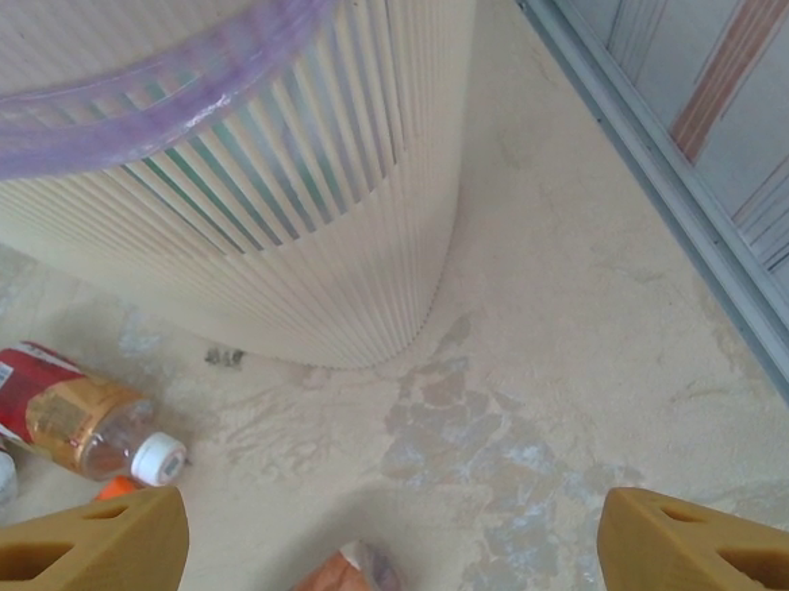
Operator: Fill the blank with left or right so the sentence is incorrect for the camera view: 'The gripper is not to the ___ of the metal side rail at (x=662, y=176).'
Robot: left
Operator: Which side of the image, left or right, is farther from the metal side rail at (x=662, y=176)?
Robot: left
